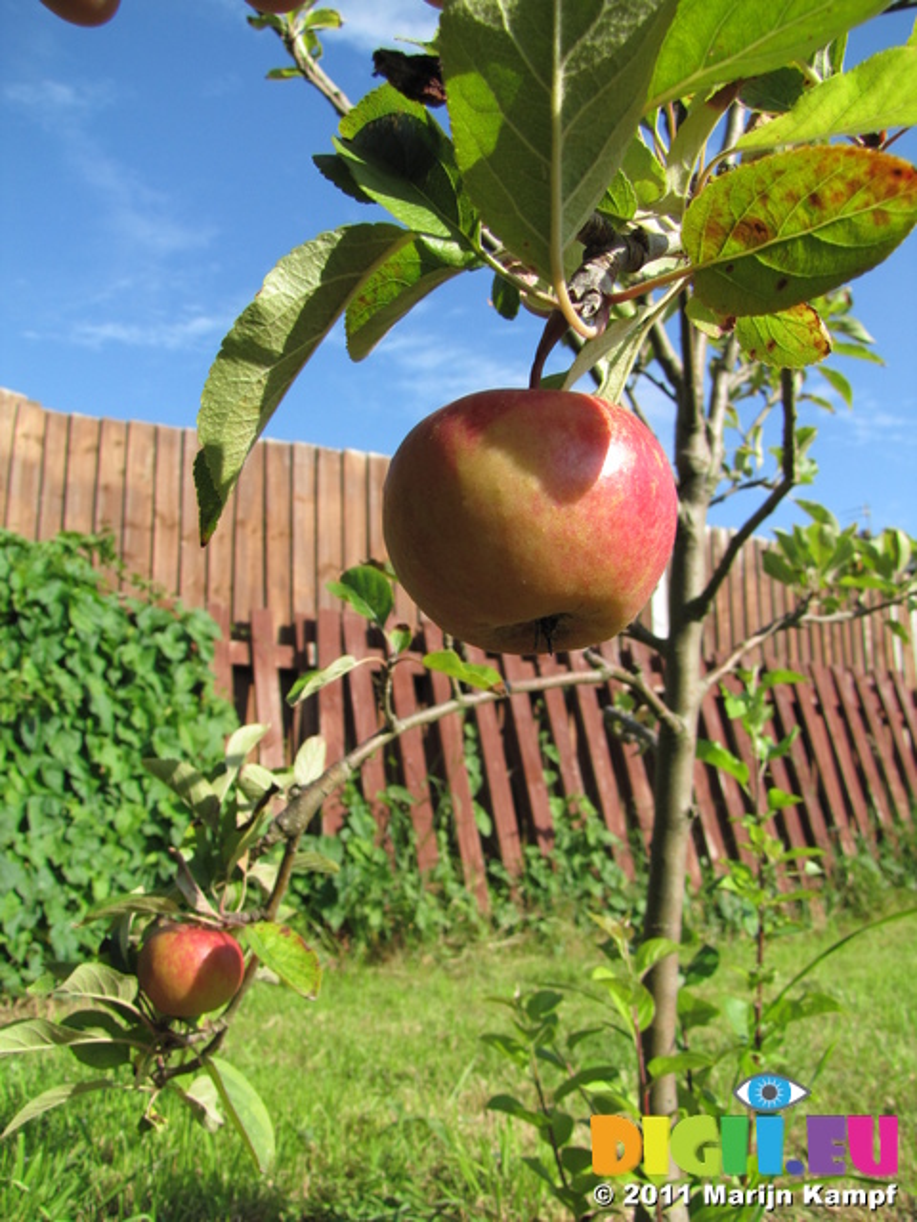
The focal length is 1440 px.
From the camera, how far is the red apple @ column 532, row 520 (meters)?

0.358 m

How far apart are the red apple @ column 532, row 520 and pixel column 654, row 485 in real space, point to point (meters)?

0.037 m

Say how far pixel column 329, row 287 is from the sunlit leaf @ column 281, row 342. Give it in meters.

0.018 m

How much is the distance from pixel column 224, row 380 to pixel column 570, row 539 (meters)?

0.093 m

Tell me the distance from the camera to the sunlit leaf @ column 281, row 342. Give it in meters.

0.348 m

